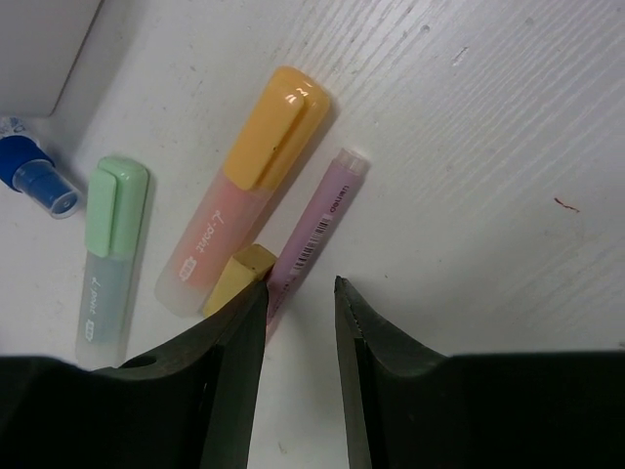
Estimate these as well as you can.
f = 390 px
Q1. Need depth of point column 211, row 383 from the camera. Answer in a sentence.
A1. The depth at point column 211, row 383 is 0.070 metres.

Q2. How far is point column 488, row 181 from where the picture was taken? Answer in a sentence.
A2. From the lens, point column 488, row 181 is about 0.128 metres away.

Q3. What's the z-distance of point column 146, row 455 from the camera? Answer in a sentence.
A3. Point column 146, row 455 appears at a camera distance of 0.051 metres.

Q4. Figure out the depth difference between point column 275, row 254 and the closer point column 426, row 136
Answer in a sentence.
A4. The depth offset of point column 275, row 254 relative to point column 426, row 136 is 0.031 metres.

Q5. Tell me the distance from the viewpoint to point column 604, row 253. Answer in a sentence.
A5. The estimated depth of point column 604, row 253 from the camera is 0.121 metres.

Q6. Say the depth of point column 419, row 320. Answer in a sentence.
A6. The distance between the lens and point column 419, row 320 is 0.147 metres.

Q7. Tell me the distance between point column 419, row 320 and point column 426, row 136. Answer in a sentence.
A7. In the real scene, point column 419, row 320 and point column 426, row 136 are separated by 0.068 metres, point to point.

Q8. What distance separates point column 211, row 383 from point column 146, row 455? Answer in a sentence.
A8. The distance from point column 211, row 383 to point column 146, row 455 is 0.019 metres.

